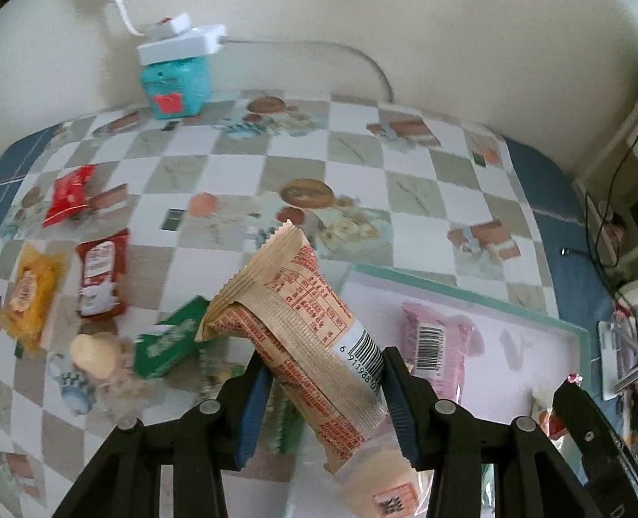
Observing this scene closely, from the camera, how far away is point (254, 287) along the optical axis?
0.333 feet

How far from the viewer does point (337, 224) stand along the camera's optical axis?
26.1 centimetres

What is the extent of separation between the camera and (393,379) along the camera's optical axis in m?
0.093

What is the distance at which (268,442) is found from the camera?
0.171 metres

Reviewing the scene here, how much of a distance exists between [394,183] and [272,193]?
130mm

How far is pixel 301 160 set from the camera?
0.296 m

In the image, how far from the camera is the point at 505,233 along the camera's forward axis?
0.281 metres

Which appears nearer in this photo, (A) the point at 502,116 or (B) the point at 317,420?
(B) the point at 317,420

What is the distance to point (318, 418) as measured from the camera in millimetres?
96

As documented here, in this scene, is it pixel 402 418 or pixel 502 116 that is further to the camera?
pixel 502 116

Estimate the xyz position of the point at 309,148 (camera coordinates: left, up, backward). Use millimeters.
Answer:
(11, 126, -307)

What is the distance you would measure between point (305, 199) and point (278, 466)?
0.233 metres

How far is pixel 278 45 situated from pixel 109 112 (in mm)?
302

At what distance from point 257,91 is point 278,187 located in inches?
8.00

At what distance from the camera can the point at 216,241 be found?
242mm

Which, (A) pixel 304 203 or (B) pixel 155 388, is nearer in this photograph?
(B) pixel 155 388

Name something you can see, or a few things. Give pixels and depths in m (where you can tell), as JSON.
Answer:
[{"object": "ketchup sachet", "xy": [101, 274], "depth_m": 0.192}, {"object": "teal box", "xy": [175, 84], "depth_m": 0.273}, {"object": "yellow packet", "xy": [32, 297]}, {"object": "long tan snack packet", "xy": [312, 334], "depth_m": 0.097}, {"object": "pink packet", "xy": [436, 347], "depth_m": 0.176}, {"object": "white charger", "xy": [182, 40]}]

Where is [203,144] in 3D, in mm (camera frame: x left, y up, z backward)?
(137, 139, -301)
